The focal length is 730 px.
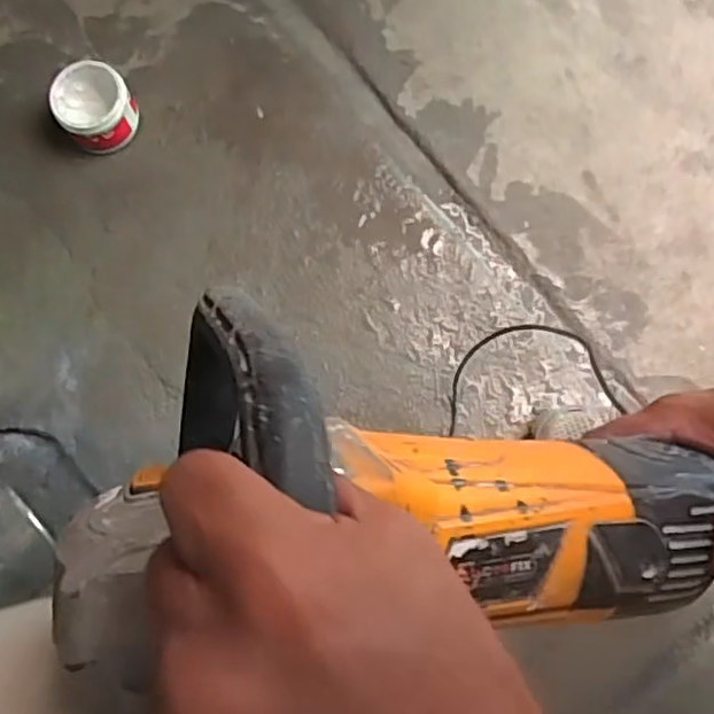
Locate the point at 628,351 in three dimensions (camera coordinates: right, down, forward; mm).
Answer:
(392, -8, 1069)

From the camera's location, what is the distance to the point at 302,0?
1.189m

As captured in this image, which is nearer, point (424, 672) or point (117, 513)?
point (424, 672)

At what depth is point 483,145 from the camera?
1137 mm

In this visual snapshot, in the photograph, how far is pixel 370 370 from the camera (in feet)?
3.454

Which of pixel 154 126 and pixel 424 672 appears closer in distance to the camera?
pixel 424 672

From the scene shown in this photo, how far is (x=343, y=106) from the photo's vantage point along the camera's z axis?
1.153 meters

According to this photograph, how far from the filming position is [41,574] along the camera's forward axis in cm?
70.1

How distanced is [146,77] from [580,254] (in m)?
0.729

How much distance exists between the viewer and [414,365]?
3.459ft

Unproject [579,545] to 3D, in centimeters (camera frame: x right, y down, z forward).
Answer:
(8.8, 7.5, 29.2)

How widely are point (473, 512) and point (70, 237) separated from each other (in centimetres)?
96.3

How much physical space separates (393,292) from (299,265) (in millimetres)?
147

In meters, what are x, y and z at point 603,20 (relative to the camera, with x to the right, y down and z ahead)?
(0.411, -0.564, 1.232)

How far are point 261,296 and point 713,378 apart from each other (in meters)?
0.662

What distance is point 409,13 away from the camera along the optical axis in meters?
1.185

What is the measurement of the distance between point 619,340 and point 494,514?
86.0 cm

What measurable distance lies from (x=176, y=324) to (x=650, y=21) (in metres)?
0.935

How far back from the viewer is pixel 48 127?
1110 mm

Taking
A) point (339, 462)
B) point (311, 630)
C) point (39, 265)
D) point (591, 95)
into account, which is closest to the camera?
point (311, 630)

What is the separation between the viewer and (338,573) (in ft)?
0.492

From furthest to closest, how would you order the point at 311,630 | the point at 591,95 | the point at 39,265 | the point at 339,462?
the point at 591,95 > the point at 39,265 > the point at 339,462 > the point at 311,630

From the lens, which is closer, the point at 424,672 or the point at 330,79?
the point at 424,672
